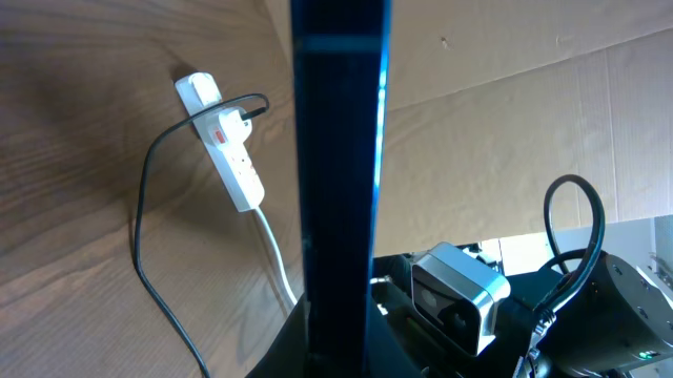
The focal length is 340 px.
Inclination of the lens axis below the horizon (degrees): 18
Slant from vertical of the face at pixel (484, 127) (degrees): 5
